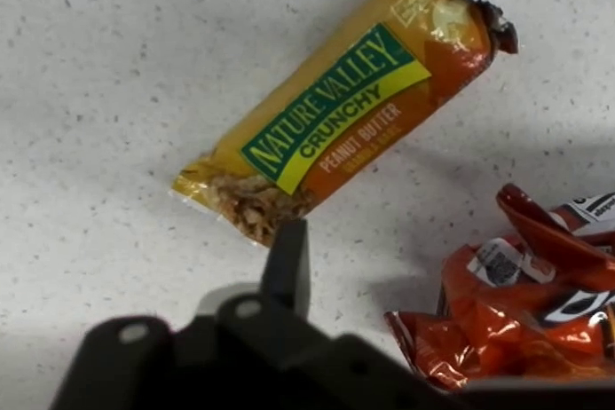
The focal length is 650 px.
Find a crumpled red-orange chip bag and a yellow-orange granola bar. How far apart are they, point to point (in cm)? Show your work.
Crumpled red-orange chip bag: pixel (543, 299), depth ~ 21.8 cm
Yellow-orange granola bar: pixel (339, 103), depth ~ 22.0 cm
Difference in the image plane ~ 9.5 cm
Depth difference = 22.0 - 21.8 = 0.2 cm
Straight-line distance = sqrt(difference in the image plane**2 + depth difference**2) = sqrt(9.5**2 + 0.2**2) = 9.5 cm
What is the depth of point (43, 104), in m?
0.24
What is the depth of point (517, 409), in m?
0.09
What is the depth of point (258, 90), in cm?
23.9
